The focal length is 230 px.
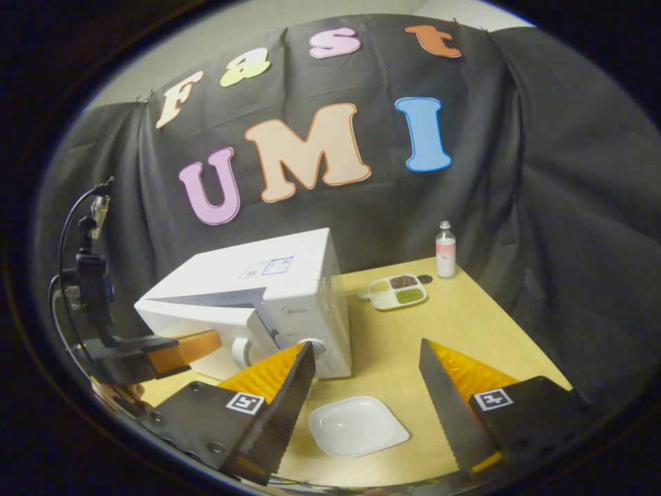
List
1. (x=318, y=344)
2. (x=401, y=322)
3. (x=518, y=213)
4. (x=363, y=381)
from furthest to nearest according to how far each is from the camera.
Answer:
(x=518, y=213) > (x=401, y=322) > (x=363, y=381) > (x=318, y=344)

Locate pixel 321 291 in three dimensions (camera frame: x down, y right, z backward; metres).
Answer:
(0.065, -0.012, -0.284)

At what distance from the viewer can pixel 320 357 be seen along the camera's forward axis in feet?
1.03

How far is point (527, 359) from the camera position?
0.23 m

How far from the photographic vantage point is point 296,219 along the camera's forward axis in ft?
2.34

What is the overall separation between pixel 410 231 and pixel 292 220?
0.39m

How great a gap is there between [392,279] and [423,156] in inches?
17.77

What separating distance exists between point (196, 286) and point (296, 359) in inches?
13.13

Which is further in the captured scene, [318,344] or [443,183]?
[443,183]

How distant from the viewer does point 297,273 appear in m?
0.32

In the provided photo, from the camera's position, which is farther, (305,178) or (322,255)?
(305,178)

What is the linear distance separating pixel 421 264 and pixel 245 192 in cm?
66.4

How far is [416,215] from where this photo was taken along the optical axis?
672 mm

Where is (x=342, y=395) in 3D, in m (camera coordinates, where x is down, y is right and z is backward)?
(0.306, 0.009, -0.317)

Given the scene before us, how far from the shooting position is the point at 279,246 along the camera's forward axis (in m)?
0.46

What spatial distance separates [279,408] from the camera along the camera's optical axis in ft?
0.22

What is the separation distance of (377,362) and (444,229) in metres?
0.42

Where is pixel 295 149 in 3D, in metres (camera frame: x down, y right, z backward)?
(-0.344, -0.119, -0.616)

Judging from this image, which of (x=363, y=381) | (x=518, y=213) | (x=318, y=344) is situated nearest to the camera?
(x=318, y=344)

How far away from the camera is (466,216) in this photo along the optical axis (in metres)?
0.65

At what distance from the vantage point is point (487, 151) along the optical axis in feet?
1.74

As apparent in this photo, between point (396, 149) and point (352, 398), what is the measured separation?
72.4 cm

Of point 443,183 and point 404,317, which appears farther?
point 443,183
